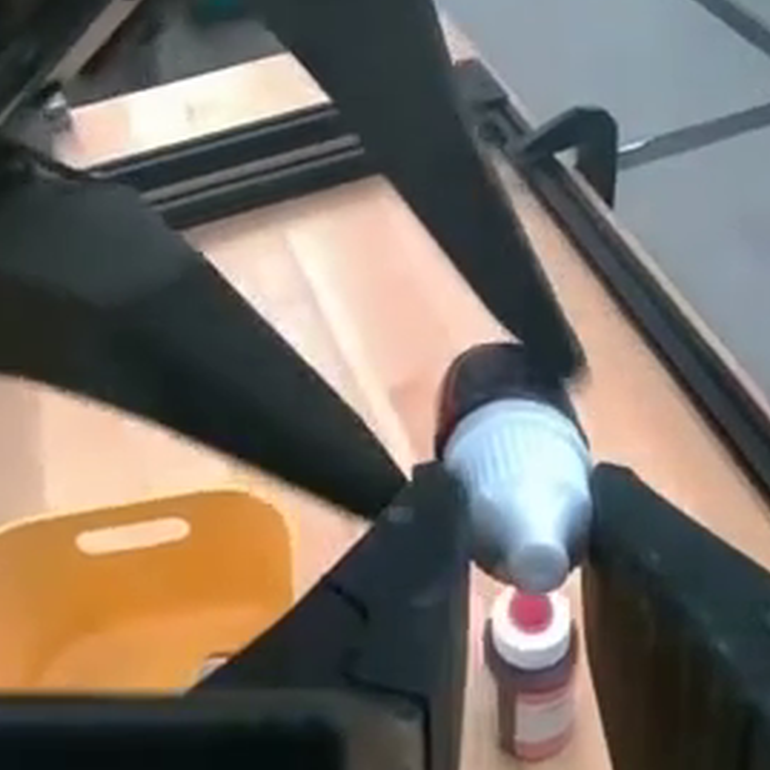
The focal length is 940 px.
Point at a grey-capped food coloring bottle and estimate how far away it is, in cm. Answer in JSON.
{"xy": [516, 482], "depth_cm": 10.4}
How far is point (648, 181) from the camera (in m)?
1.984
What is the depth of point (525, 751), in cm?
37.2
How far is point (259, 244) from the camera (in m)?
0.620
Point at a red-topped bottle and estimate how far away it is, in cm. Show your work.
Location: (525, 679)
Opposite edges: (496, 675), (571, 675)
Size in the image = 571 - 496 = 75 px
True size ≈ 2.6 cm
Distance = focal length · true size / size in the image = 940 · 2.6 / 75 = 32.6 cm
